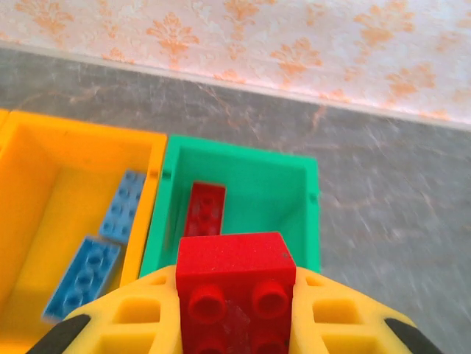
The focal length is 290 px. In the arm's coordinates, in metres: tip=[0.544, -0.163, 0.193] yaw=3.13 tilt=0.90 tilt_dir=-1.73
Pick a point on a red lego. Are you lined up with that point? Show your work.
Red lego: at (235, 269)
Spot straight below the gripper: (235, 285)
Error right in the image ≈ -0.004 m
Error up in the image ≈ 0.002 m
Image right, in the arm's axes = (cos(yaw), sin(yaw)) = (cos(3.13), sin(3.13)) = (-1.000, 0.012)
Image up, in the arm's axes = (-sin(yaw), cos(yaw)) = (-0.012, -1.000)
Move = error right × image right + error up × image up = -0.004 × (-1.000, 0.012) + 0.002 × (-0.012, -1.000) = (0.004, -0.002) m
New position = tip + move = (0.544, -0.163) + (0.004, -0.002) = (0.548, -0.165) m
Length of the move = √(0.004² + (-0.002)²) = 0.004 m
Lined up (within 0.02 m)? 0.004 < 0.02, so yes
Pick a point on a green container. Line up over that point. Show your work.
Green container: at (239, 156)
Spot straight below the gripper: (235, 285)
Error right in the image ≈ 0.021 m
Error up in the image ≈ 0.102 m
Image right, in the arm's axes = (cos(yaw), sin(yaw)) = (cos(3.13), sin(3.13)) = (-1.000, 0.012)
Image up, in the arm's axes = (-sin(yaw), cos(yaw)) = (-0.012, -1.000)
Move = error right × image right + error up × image up = 0.021 × (-1.000, 0.012) + 0.102 × (-0.012, -1.000) = (-0.022, -0.102) m
New position = tip + move = (0.544, -0.163) + (-0.022, -0.102) = (0.522, -0.265) m
Length of the move = √((-0.022)² + (-0.102)²) = 0.104 m
Already lined up (within 0.02 m)? 0.104 ≥ 0.02, so no
